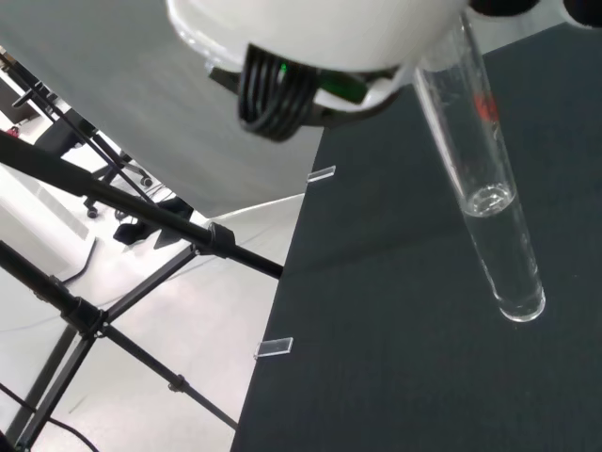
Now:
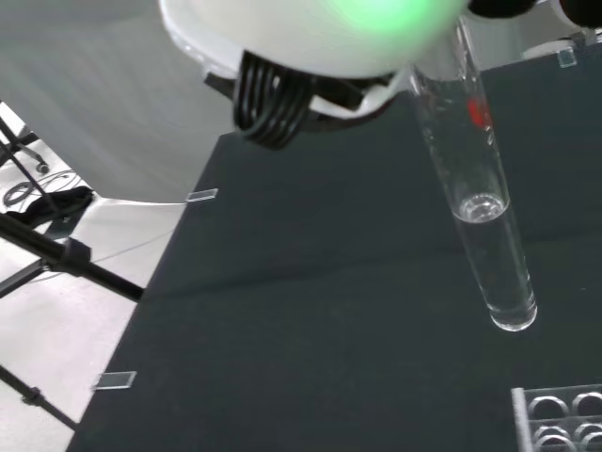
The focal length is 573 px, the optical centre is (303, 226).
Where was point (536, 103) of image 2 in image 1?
out of view
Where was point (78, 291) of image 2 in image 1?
[195, 290]
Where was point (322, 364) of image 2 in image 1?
[477, 312]
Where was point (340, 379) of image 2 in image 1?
[499, 323]
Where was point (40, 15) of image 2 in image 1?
[138, 33]
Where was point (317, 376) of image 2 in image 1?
[474, 323]
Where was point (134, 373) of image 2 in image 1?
[291, 339]
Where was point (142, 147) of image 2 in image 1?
[239, 146]
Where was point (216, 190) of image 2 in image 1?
[334, 167]
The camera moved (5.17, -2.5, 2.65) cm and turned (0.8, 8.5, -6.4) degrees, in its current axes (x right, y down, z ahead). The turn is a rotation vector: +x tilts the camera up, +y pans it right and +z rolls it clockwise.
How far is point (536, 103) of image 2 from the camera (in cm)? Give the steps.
Match in image 1: out of view, so can't triangulate
Estimated depth ≈ 68.1 cm
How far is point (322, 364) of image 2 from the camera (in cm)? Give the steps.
Match in image 1: (477, 312)
Lens distortion: small
Corrected for the turn = (477, 312) rotated by (-0.8, -8.5, 6.4) degrees = (377, 331)
Parallax in x = 377 − 322 = 55 px
Pixels from centre = 377 − 303 = 74 px
Depth = (focal length × move right − pixels from centre × move ahead) / parallax = (573 × 5.17 − 74 × 2.65) / 55 = (2962.41 − 196.1) / 55 = 2766.31 / 55 = 50.3 cm
